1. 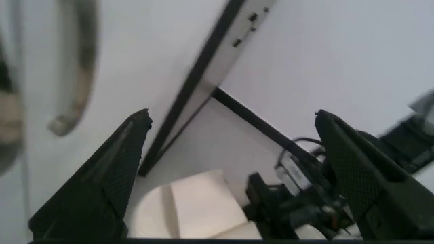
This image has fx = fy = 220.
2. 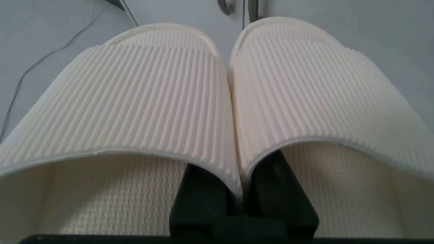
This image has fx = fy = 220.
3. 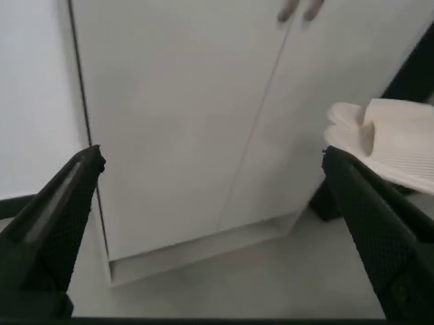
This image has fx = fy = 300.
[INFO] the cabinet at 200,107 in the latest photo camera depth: 36.1 cm
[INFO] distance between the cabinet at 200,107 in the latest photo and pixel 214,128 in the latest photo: 4.7 cm
